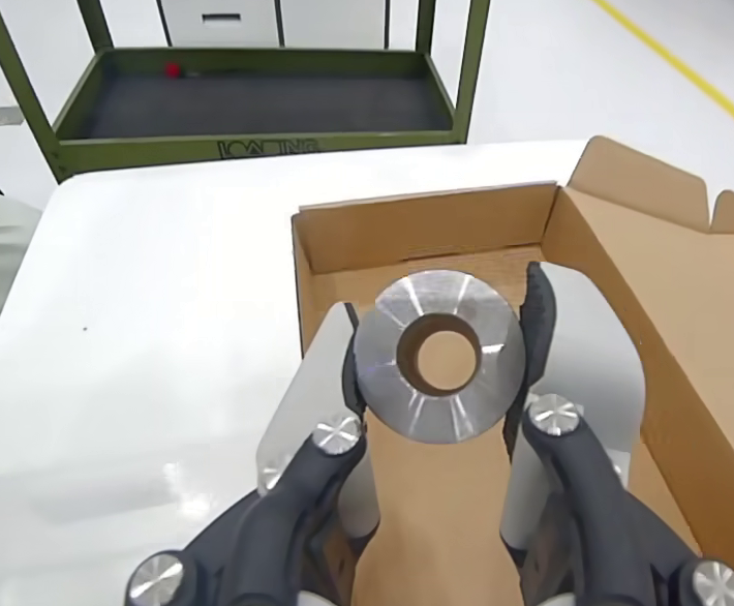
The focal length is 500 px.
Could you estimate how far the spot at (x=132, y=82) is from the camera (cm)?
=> It's about 102.3 centimeters away.
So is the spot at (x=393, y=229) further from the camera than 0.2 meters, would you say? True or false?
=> true
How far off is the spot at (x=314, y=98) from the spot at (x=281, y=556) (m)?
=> They're about 1.023 meters apart.
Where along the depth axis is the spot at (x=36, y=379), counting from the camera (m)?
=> Estimated at 0.378 meters.
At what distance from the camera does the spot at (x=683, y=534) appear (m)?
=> About 0.261 meters from the camera.
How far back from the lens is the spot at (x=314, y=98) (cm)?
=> It's roughly 99.4 centimeters from the lens.
